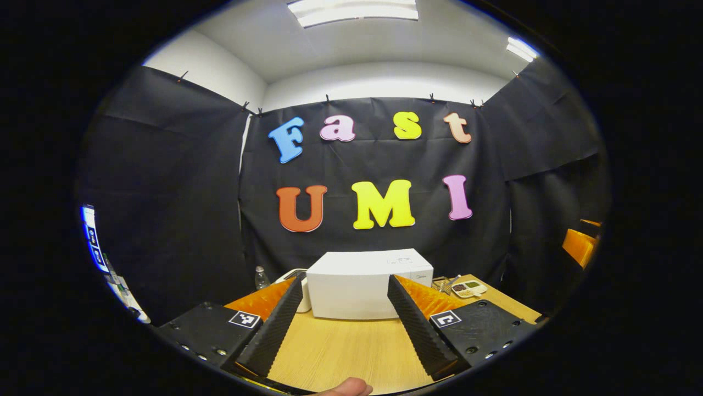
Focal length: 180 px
Prompt: what is the distance from camera to the spot at (281, 106) minus the distance to the spot at (327, 302)
Response: 647 mm.

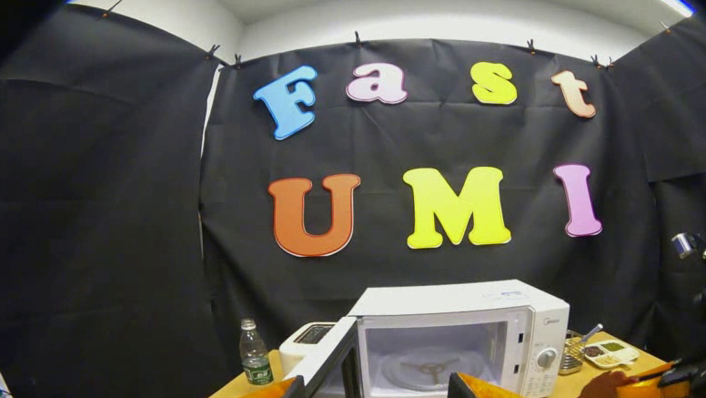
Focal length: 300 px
Prompt: what is the distance from camera to the spot at (171, 341) minus the distance to the spot at (451, 302)
Response: 196 mm.

